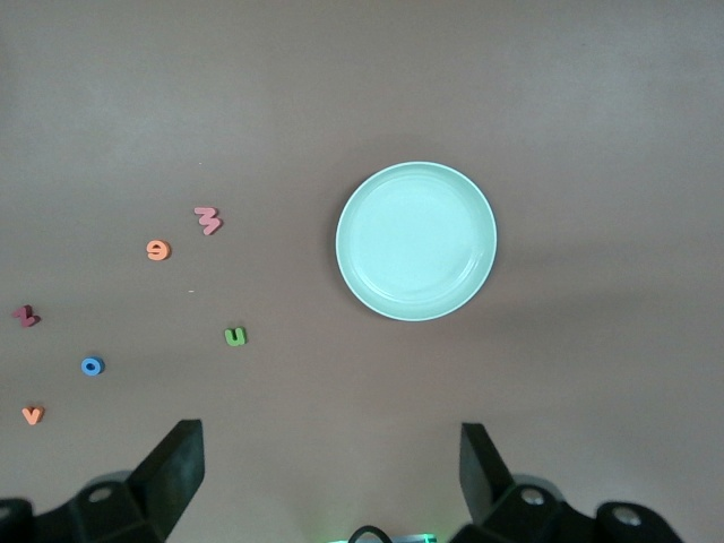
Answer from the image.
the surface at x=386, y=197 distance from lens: 21 inches
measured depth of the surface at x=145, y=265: 22 inches
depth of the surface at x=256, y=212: 22 inches
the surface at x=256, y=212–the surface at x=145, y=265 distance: 6 inches
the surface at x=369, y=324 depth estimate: 23 inches
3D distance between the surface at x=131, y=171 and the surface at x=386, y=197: 12 inches
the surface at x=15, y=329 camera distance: 23 inches
